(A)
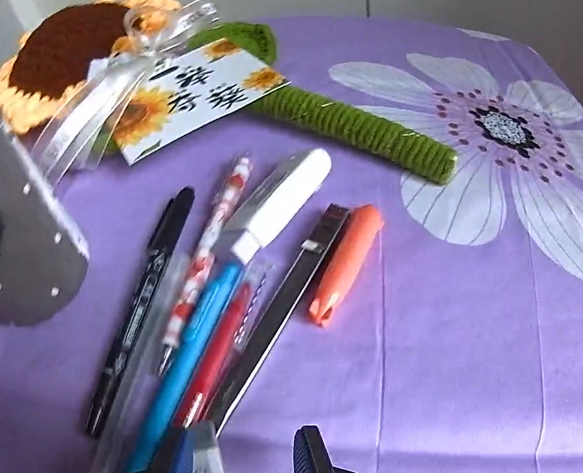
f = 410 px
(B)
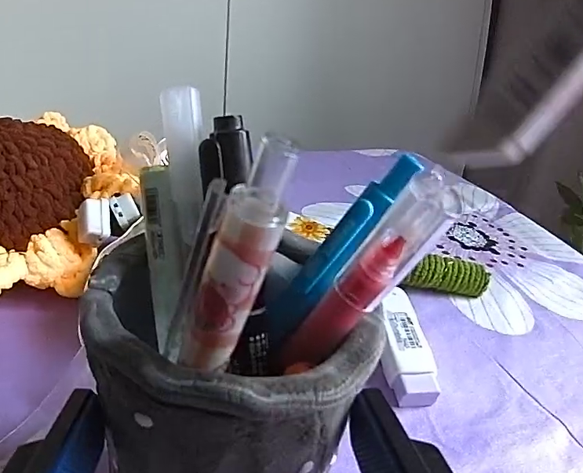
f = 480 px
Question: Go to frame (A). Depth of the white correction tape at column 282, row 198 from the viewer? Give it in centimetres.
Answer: 19.2 centimetres

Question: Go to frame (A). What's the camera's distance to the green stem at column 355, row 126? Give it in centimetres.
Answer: 22.8 centimetres

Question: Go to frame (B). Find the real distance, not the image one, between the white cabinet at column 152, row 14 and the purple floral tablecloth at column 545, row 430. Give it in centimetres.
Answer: 61.2 centimetres

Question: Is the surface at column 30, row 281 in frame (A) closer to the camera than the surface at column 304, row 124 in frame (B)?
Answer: yes

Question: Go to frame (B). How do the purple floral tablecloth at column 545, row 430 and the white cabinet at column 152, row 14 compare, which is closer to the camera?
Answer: the purple floral tablecloth

